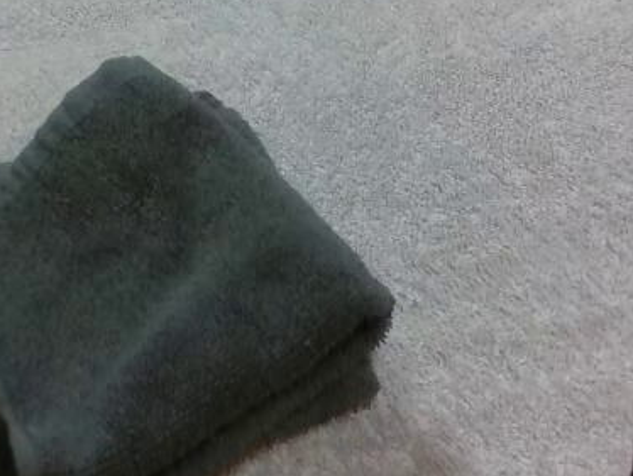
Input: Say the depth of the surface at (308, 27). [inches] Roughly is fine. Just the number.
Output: 18
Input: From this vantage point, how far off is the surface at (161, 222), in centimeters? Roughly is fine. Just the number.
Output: 36
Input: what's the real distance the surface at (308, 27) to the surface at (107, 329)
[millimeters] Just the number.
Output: 193
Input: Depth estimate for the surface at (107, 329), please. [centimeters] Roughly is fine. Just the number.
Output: 34
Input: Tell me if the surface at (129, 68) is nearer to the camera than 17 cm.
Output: no
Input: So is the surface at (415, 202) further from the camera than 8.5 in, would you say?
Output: yes
